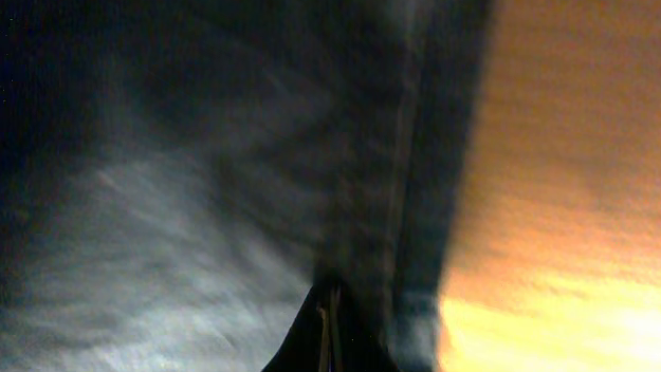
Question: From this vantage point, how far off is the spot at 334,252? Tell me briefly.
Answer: Estimated at 96 millimetres.

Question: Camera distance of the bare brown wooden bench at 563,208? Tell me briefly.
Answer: Estimated at 87 millimetres.

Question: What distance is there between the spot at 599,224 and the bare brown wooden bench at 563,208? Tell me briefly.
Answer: approx 11 millimetres

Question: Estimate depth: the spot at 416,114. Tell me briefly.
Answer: Maybe 81 millimetres.

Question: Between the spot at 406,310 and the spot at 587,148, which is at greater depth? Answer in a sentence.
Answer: That's the spot at 406,310.

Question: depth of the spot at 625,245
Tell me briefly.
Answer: 90 millimetres.

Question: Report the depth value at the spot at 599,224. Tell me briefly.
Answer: 88 millimetres, roughly.

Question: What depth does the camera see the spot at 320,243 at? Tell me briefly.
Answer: Maybe 95 millimetres.

